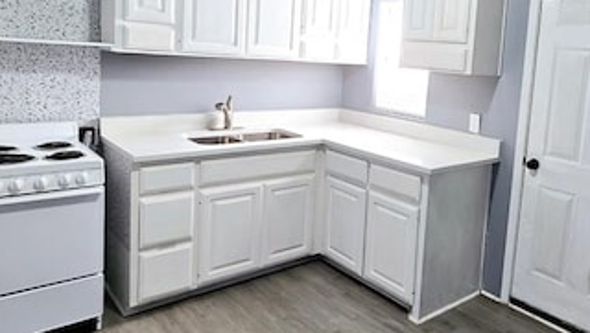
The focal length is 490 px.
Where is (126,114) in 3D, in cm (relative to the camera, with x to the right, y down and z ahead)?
(-101, -34, 333)

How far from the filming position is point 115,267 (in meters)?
3.12

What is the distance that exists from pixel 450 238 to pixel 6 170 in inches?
88.9

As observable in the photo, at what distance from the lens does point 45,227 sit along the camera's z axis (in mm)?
2588

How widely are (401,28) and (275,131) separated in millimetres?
1199

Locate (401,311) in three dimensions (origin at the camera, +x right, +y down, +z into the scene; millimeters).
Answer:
(654, 859, 2984)

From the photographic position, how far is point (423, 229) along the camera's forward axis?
2.75m

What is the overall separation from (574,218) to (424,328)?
3.45 feet

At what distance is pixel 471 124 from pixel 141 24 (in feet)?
6.91

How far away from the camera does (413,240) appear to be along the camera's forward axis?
9.22ft

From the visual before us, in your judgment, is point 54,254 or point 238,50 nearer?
point 54,254

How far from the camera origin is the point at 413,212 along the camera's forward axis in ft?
9.15

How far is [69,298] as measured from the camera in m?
2.72

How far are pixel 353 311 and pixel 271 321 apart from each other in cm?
47

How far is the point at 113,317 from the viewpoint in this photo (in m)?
3.01

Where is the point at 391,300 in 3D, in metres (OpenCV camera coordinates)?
(0.62, 0.82, 3.10)

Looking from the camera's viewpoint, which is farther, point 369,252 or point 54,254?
point 369,252

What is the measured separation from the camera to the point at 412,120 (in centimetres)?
357

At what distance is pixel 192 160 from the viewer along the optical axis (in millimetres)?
2937

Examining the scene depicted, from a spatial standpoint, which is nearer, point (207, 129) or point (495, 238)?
point (495, 238)

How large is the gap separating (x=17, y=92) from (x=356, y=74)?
7.55 feet
